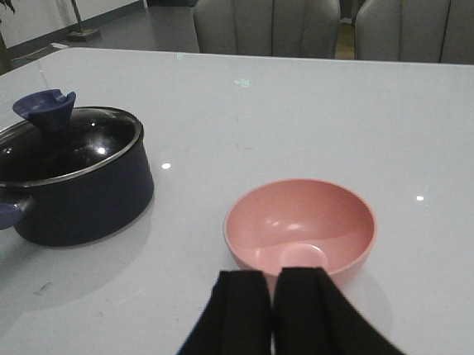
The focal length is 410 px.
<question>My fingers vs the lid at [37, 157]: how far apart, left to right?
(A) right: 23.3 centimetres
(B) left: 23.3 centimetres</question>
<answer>(B) left: 23.3 centimetres</answer>
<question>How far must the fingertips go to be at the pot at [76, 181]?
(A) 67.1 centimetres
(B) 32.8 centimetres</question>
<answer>(B) 32.8 centimetres</answer>
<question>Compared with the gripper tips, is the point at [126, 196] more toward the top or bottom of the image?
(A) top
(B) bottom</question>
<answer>(A) top</answer>
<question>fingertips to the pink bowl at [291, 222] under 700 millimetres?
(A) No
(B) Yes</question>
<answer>(B) Yes</answer>
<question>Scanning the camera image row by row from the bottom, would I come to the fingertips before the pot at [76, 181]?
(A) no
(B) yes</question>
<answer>(B) yes</answer>
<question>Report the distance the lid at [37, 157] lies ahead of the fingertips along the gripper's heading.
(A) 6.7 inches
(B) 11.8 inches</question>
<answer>(B) 11.8 inches</answer>
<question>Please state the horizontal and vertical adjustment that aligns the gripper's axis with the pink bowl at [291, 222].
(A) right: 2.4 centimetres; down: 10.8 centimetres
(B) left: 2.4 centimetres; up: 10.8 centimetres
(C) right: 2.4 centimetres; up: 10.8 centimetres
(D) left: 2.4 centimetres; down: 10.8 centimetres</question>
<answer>(A) right: 2.4 centimetres; down: 10.8 centimetres</answer>
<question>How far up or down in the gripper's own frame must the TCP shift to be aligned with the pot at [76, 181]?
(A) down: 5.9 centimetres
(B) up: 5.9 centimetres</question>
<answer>(A) down: 5.9 centimetres</answer>
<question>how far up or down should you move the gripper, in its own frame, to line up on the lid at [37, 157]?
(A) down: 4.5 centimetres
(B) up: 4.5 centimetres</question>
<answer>(A) down: 4.5 centimetres</answer>
